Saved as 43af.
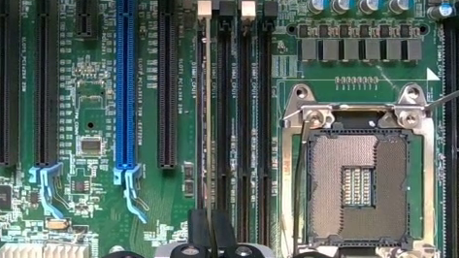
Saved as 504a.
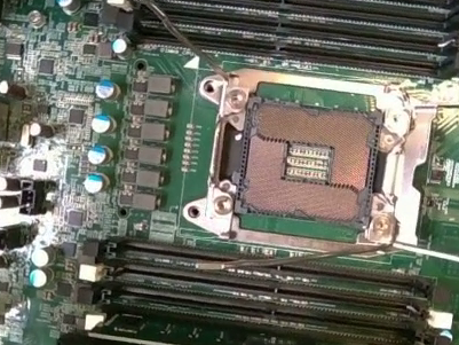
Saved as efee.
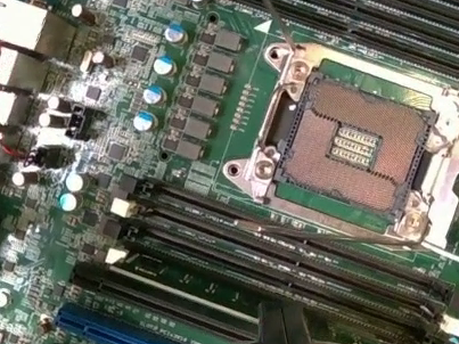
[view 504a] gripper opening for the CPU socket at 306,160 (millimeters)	57
